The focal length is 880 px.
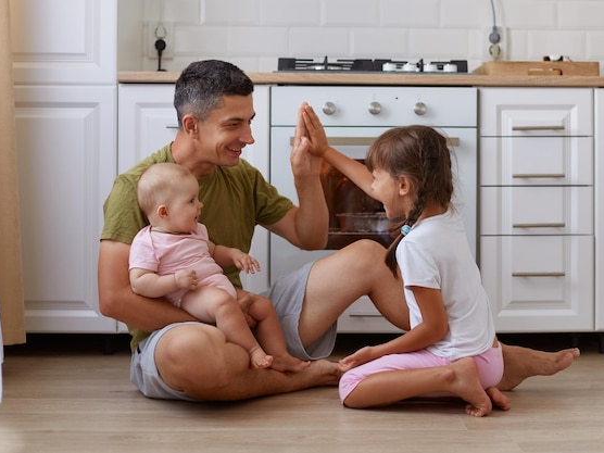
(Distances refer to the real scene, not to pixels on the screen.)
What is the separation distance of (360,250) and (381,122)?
638 mm

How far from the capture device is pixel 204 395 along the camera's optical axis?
201 cm

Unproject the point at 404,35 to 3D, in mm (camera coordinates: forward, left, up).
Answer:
(3296, -383, 713)

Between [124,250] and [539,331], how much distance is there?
54.4 inches

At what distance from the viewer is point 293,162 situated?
88.3 inches

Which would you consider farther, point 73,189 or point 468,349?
point 73,189

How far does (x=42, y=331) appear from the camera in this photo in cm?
269

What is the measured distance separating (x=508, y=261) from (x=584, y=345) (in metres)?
0.50

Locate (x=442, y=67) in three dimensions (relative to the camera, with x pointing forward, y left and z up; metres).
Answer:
(2.89, -0.46, 0.52)

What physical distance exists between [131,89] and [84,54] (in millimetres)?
181

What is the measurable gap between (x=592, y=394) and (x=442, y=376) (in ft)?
1.59

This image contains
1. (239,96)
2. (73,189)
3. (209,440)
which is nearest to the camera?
(209,440)

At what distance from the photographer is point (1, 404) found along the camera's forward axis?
2.08m

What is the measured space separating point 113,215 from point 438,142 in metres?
0.78

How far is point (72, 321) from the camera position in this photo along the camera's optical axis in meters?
2.71

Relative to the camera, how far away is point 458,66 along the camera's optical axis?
9.61ft

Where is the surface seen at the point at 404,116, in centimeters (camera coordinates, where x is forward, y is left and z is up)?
(273, -32, 34)

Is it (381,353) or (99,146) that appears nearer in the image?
(381,353)

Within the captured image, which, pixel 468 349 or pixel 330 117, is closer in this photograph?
pixel 468 349

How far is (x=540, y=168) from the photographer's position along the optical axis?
2747 millimetres

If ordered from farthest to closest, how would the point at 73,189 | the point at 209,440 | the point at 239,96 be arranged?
the point at 73,189 → the point at 239,96 → the point at 209,440

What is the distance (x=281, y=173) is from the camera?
2.71m

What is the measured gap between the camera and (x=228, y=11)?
3.27 metres
